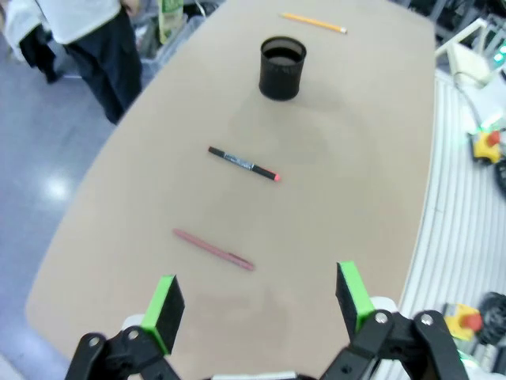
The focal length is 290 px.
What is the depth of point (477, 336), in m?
0.470
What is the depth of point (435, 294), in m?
0.539
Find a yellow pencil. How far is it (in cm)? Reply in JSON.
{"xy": [290, 16], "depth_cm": 63.9}
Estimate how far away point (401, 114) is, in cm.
53.8
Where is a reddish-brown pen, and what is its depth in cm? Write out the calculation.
Location: (213, 249)
Edge pixels: (173, 231), (253, 268)
Apparent size = sqrt((253 - 173)**2 + (268 - 231)**2) = 88 px
True size ~ 14.0 cm
Distance from the camera = focal length * true size / apparent size = 290 * 14.0 / 88 = 46.1 cm
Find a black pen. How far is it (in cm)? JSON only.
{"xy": [220, 153], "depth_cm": 48.8}
